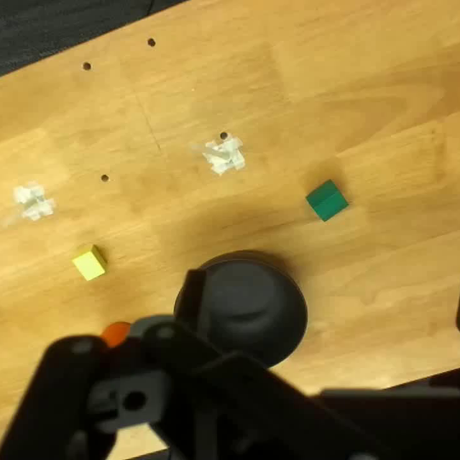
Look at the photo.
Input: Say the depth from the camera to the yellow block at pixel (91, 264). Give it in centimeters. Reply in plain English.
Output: Close to 60.7 cm.
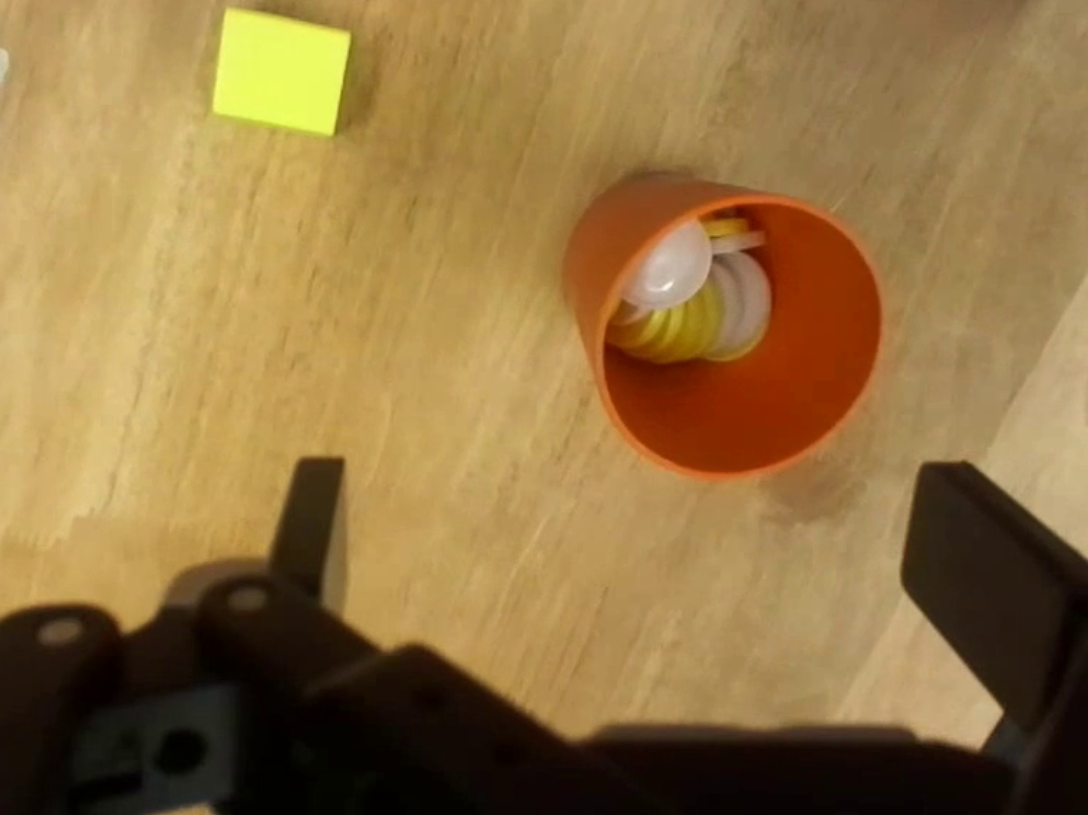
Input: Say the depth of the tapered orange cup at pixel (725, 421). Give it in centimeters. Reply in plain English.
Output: Close to 30.3 cm.
